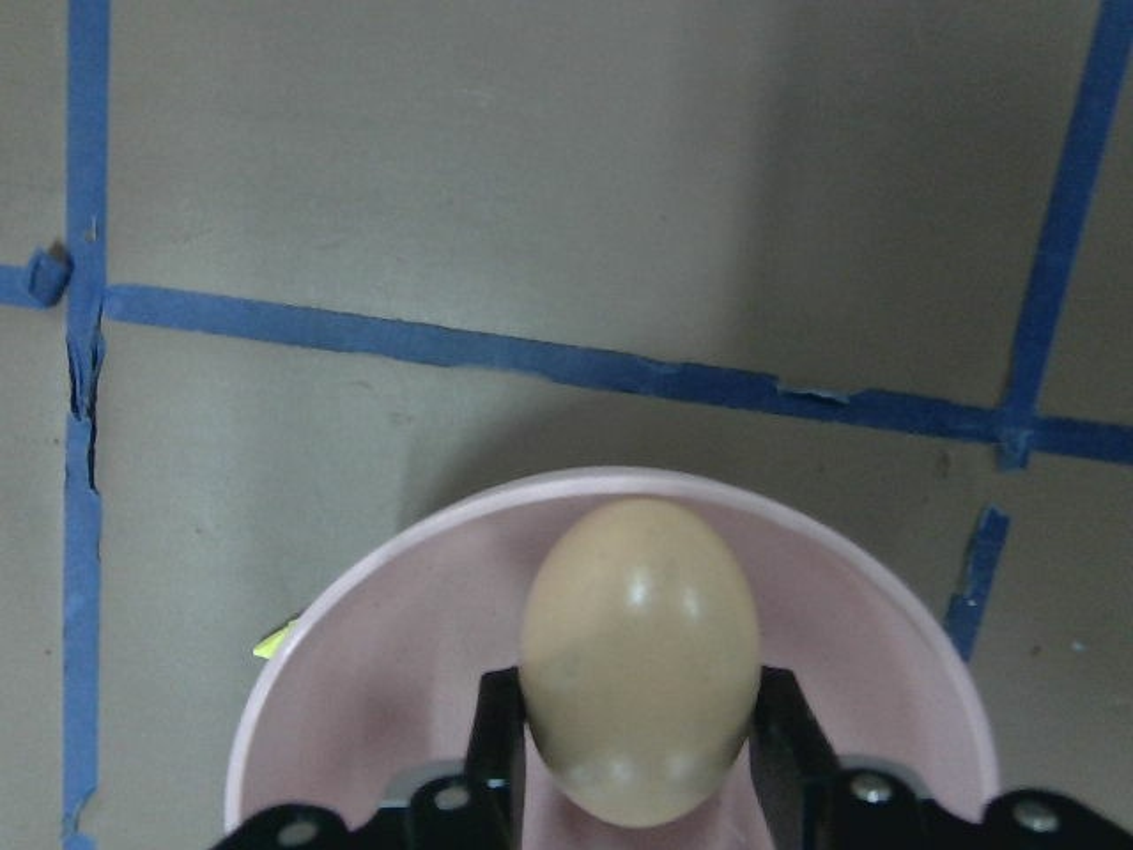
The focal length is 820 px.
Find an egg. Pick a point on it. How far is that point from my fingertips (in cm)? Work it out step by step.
Where the fingertips would meet: pixel (634, 722), depth ≈ 16.0 cm
Egg: pixel (639, 641), depth ≈ 14.0 cm
Ahead = object depth - fingertip depth = 14.0 - 16.0 = -2.0 cm
Right of the fingertips ≈ -0.1 cm
Down from the fingertips ≈ -2.1 cm
Distance = √(ahead² + right² + down²) = √((-2.0)² + (-0.1)² + (-2.1)²) = 2.9 cm
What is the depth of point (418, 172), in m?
0.197
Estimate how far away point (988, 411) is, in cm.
20.9
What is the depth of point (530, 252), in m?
0.201
